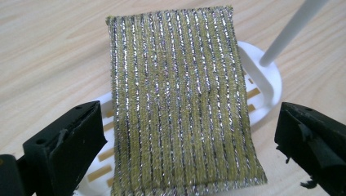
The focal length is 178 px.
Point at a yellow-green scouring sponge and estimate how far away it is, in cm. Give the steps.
Position in the image: (179, 101)
Opposite edges: (113, 107), (246, 98)
Size in pixels = sqrt((246 - 113)^2 + (107 - 98)^2) = 133 px
Physical size ≈ 8.3 cm
Depth = focal length * physical size / size in pixels = 178 * 8.3 / 133 = 11.1 cm
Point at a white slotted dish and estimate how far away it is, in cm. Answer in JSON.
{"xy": [264, 82], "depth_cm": 12.6}
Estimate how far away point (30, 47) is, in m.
0.17
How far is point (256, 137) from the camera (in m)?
0.14
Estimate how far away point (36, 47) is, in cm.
17.2
